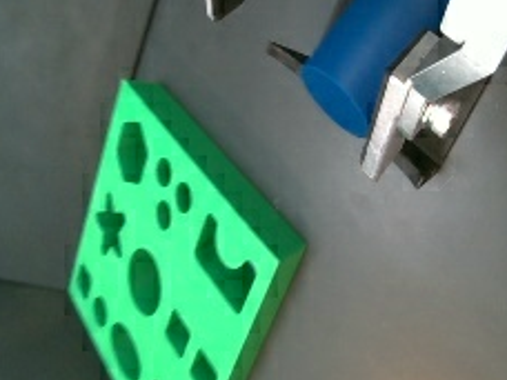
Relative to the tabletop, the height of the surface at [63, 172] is 4.0 cm.
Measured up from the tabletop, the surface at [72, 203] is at 2.5 cm.
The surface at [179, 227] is 4.9 cm above the tabletop.
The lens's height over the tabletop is 28.0 cm.
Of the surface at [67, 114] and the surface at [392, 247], the surface at [67, 114] is higher.
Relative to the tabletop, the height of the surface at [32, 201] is 6.1 cm.
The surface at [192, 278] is 5.0 cm above the tabletop.
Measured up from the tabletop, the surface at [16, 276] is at 5.9 cm.
